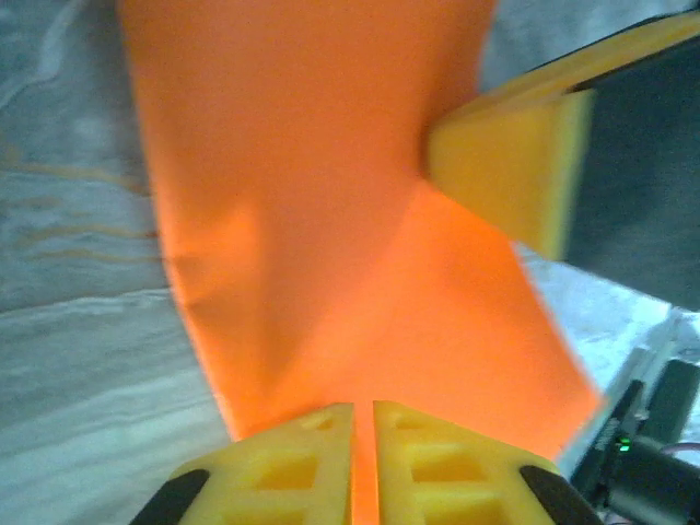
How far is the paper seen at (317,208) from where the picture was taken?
It's 9.1 centimeters away.

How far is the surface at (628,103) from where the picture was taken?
It's 7.4 centimeters away.

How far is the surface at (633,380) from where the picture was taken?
It's 42.2 centimeters away.

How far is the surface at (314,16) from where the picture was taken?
It's 7.9 centimeters away.

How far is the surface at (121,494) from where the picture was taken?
It's 7.3 centimeters away.

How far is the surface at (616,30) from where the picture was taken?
It's 18.9 centimeters away.

